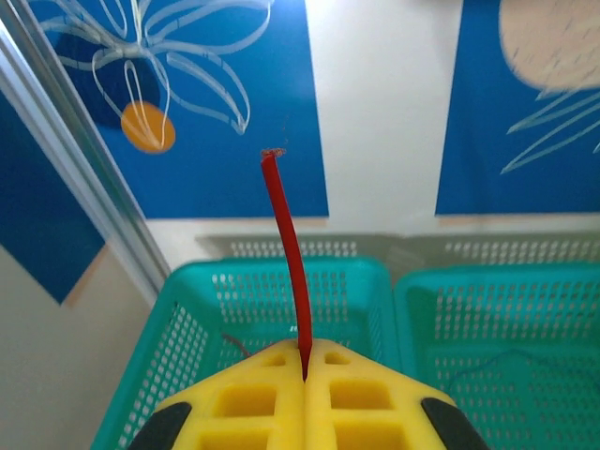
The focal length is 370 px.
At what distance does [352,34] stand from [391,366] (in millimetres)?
291

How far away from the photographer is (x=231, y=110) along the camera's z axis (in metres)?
0.37

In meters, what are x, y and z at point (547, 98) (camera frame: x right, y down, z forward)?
(0.219, -0.111, 0.324)

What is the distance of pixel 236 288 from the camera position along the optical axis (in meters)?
0.46

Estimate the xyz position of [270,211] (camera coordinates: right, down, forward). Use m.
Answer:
(-0.038, -0.016, 0.461)

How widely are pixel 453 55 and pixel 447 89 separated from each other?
29mm

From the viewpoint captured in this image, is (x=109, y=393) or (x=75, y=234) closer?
(x=75, y=234)

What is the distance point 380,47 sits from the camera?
31.5 centimetres

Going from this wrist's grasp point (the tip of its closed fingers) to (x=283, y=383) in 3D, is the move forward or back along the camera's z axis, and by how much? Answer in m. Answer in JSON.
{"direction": "back", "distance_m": 0.023}

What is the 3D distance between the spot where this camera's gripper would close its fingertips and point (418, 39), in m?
0.30

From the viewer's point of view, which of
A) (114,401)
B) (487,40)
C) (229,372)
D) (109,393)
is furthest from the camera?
(109,393)

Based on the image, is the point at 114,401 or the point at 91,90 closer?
the point at 114,401

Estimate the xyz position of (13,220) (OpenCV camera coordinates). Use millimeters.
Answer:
(-278, -4, 353)

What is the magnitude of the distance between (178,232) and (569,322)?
488mm

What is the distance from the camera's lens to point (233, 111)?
14.74 inches

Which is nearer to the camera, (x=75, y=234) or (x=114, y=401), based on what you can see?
(x=114, y=401)

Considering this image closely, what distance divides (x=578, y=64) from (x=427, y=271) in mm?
227

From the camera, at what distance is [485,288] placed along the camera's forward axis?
1.284 feet

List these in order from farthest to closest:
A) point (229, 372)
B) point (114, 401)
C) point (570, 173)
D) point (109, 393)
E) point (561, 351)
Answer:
point (109, 393) → point (561, 351) → point (570, 173) → point (114, 401) → point (229, 372)

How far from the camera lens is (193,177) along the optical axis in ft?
1.44

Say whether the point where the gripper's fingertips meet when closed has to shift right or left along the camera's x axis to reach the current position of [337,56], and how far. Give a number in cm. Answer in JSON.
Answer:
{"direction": "right", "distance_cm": 3.1}

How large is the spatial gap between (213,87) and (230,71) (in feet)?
0.08

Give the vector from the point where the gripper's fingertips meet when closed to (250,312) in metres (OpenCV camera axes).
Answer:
(-0.067, 0.080, 0.389)

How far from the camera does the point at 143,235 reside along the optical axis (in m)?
0.51

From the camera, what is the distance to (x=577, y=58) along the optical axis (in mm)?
300

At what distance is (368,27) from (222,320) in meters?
0.38

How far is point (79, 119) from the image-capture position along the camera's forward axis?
15.39 inches
